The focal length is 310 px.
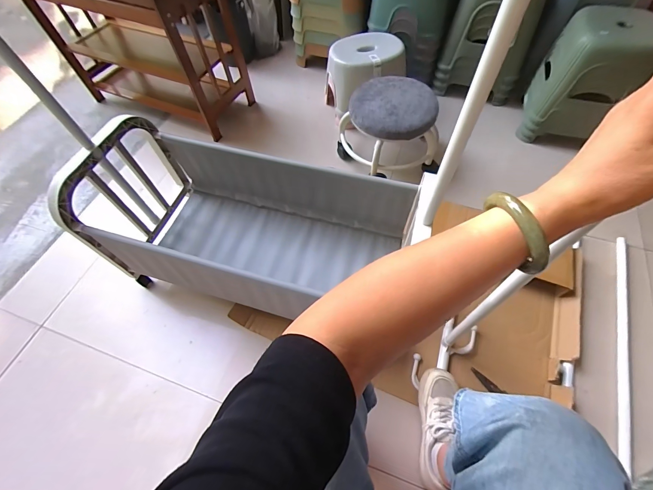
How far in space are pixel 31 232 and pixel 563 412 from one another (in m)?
1.419

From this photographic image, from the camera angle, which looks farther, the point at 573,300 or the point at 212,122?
the point at 212,122

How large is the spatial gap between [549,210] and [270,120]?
144.9cm

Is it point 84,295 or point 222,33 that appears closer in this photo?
point 84,295

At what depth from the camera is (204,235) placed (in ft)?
3.045

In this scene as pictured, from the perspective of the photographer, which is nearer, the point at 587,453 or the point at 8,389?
the point at 587,453

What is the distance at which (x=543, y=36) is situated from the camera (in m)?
1.177

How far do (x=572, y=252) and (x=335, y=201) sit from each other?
702 millimetres

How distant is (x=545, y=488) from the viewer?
0.295m

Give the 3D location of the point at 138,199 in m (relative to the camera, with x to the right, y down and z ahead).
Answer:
(-0.514, -0.123, 0.857)

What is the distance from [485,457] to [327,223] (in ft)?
2.257

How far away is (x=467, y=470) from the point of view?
0.381 m

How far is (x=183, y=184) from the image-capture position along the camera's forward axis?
1.020 metres

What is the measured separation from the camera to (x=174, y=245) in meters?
0.898

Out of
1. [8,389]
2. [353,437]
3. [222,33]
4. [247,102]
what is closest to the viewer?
[353,437]

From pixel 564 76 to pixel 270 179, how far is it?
1053 mm

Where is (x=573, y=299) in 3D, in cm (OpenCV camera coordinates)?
(66.4, 14.7, 83.5)

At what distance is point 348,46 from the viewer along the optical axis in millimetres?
1141

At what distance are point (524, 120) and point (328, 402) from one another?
141.0cm

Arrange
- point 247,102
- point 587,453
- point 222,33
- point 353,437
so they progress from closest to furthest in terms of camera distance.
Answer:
point 587,453 → point 353,437 → point 222,33 → point 247,102

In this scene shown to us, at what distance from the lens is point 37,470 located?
32.15 inches

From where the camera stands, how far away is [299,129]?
5.258ft

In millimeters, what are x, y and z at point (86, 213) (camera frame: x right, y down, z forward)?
(-868, -113, 1142)
